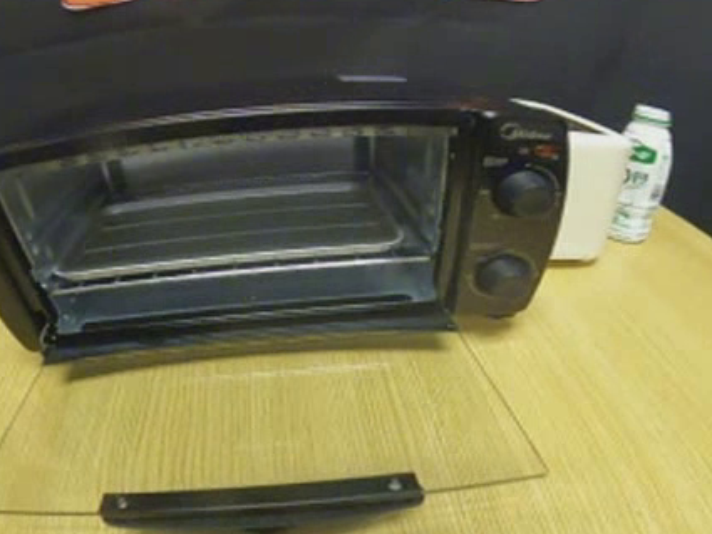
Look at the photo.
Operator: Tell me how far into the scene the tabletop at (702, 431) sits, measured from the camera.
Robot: Around 339mm
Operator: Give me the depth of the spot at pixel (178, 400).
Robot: Around 346mm
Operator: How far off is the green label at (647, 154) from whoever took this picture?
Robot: Around 569mm
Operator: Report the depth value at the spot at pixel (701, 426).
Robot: Around 344mm
